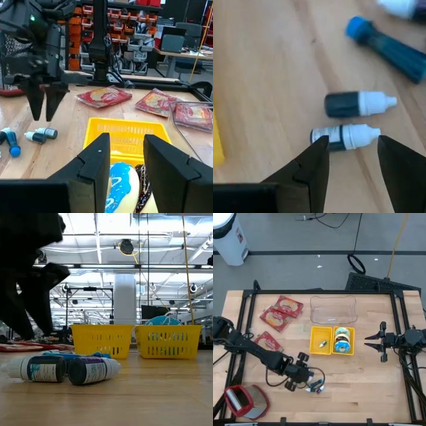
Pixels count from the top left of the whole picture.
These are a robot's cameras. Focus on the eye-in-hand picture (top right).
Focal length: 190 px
In this image, how far are the gripper's fingertips from the white cap near 345,135? Reply in plain English. Distance from the fingertips to the white cap near 345,135: 0.7 inches.
